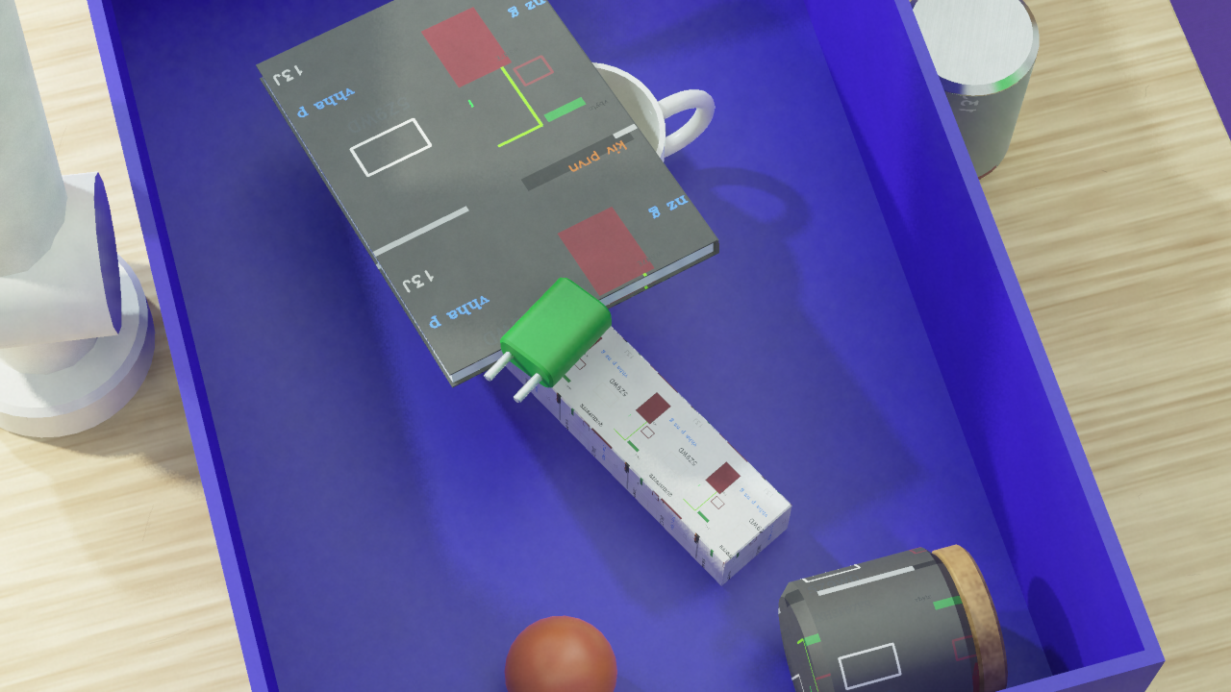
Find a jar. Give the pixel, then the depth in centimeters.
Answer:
(894, 627), 128.6 centimeters

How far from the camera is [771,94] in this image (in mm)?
1509

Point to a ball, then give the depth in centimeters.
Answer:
[561,658], 130.9 centimeters

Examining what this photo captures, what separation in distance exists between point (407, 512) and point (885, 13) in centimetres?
36.1

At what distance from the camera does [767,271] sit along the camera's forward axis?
1462 mm

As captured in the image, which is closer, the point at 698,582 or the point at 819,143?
the point at 698,582

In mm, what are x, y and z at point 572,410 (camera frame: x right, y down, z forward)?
(-22, 34, 1389)

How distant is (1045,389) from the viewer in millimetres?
1252

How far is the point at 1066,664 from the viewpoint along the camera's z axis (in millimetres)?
1337

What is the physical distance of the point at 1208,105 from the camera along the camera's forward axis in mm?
1513

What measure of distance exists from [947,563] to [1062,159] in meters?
0.30

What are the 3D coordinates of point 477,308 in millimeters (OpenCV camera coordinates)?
(-69, -19, 1332)

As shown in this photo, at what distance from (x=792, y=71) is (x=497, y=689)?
40.2cm

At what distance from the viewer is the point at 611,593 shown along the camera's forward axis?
138.3 cm

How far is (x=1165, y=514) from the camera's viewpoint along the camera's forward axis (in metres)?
1.41

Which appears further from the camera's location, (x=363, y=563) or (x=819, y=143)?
(x=819, y=143)

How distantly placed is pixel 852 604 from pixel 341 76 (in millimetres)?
395

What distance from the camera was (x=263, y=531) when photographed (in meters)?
1.39
